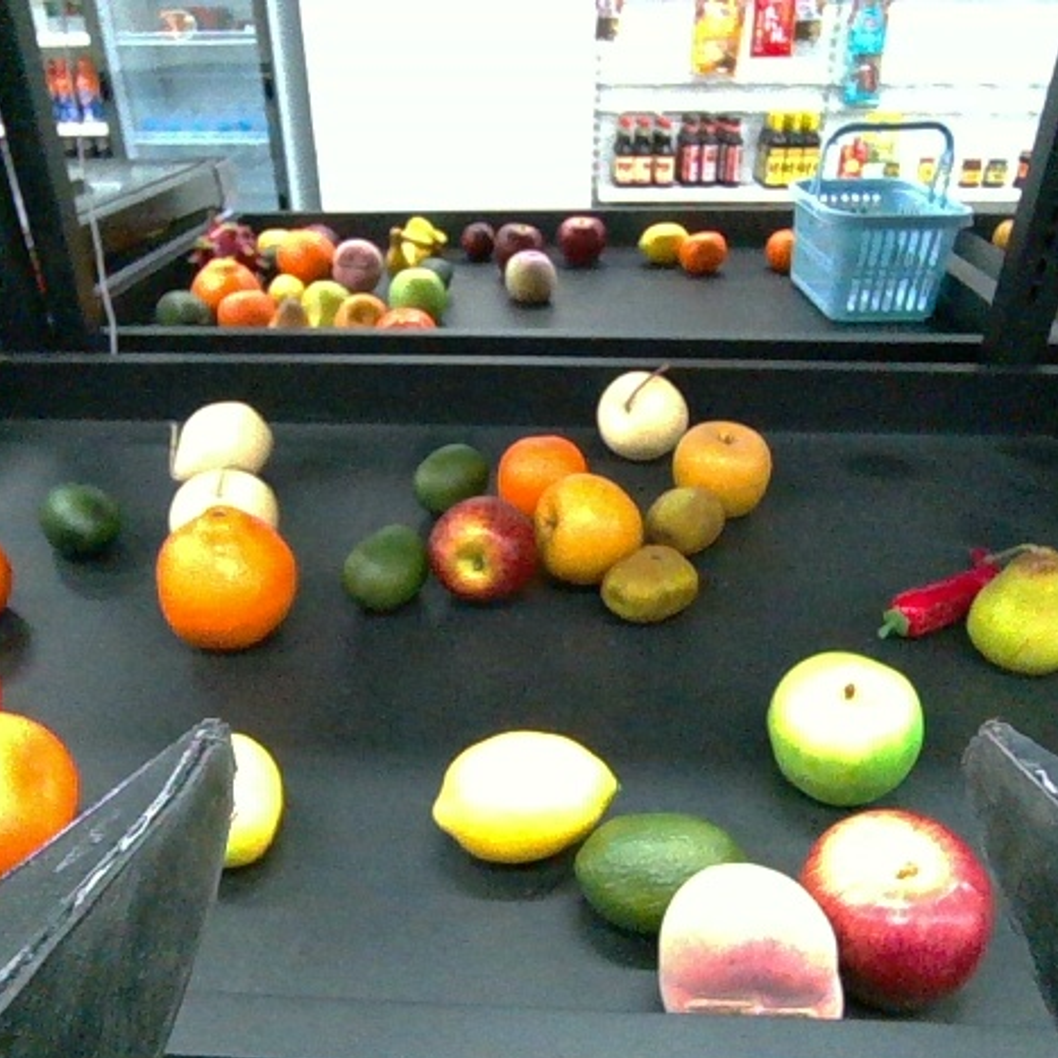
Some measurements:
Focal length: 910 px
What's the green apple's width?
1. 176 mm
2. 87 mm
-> 2. 87 mm
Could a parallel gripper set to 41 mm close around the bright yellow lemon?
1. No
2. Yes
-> 1. No
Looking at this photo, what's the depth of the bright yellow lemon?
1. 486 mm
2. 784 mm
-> 1. 486 mm
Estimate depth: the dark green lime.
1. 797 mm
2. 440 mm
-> 2. 440 mm
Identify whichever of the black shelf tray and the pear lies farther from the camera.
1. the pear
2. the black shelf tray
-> 1. the pear
